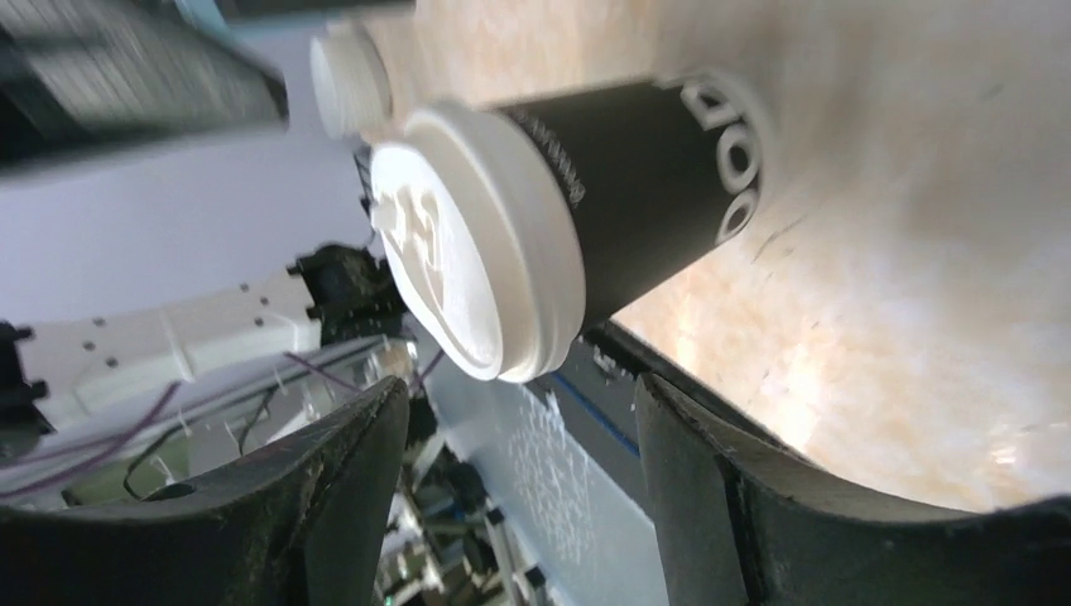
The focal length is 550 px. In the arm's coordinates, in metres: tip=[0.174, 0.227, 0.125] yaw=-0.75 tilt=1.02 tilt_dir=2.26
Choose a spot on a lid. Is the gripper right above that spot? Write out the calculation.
Lid: at (470, 213)
Going straight down, the gripper lands at: (560, 363)
Gap right in the image ≈ -0.023 m
Gap up in the image ≈ 0.042 m
Image right, in the arm's axes = (cos(yaw), sin(yaw)) = (cos(-0.75), sin(-0.75)) = (0.732, -0.682)
Image up, in the arm's axes = (-sin(yaw), cos(yaw)) = (0.682, 0.732)
Move = gap right * image right + gap up * image up = -0.023 * (0.732, -0.682) + 0.042 * (0.682, 0.732) = (0.012, 0.046) m
Target = tip + move = (0.174, 0.227) + (0.012, 0.046) = (0.186, 0.273) m
Length of the move = sqrt(0.012^2 + 0.046^2) = 0.048 m
Lined up (within 0.02 m)? 0.048 >= 0.02, so no
